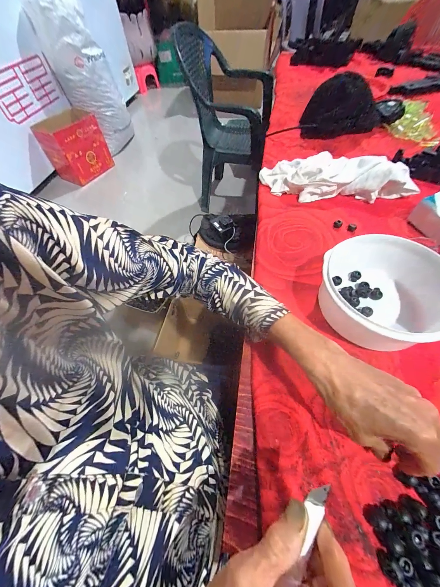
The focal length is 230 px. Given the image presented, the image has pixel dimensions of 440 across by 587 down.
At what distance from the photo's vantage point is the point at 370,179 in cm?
45.4

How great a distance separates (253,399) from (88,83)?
6.336ft

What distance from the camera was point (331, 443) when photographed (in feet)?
0.852

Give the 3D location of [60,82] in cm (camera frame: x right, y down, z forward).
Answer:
(-93.6, -123.9, 135.0)

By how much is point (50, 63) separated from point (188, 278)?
1.828 metres

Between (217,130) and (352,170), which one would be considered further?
(217,130)

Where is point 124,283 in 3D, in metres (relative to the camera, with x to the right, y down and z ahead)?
(-0.102, -0.011, 0.247)

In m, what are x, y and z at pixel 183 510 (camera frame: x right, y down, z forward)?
(-0.035, 0.212, 0.225)

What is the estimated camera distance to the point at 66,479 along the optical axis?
179 mm

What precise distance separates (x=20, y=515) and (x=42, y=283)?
15.3 centimetres

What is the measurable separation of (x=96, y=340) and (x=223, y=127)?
123.9 cm

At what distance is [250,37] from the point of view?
5.199 feet

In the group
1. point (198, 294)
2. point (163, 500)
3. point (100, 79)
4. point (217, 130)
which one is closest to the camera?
point (163, 500)

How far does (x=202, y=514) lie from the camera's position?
24.2 centimetres

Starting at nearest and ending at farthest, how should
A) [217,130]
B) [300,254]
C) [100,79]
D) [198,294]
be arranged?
[198,294], [300,254], [217,130], [100,79]

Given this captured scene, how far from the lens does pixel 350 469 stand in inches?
9.82

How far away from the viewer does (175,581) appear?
0.212 metres

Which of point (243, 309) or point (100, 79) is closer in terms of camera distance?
point (243, 309)

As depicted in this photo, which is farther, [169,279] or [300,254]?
[300,254]

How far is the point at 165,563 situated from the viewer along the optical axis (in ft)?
0.681

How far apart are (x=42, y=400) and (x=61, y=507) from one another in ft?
0.266

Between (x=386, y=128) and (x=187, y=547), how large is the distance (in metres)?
0.922

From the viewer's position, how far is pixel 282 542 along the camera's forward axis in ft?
0.518
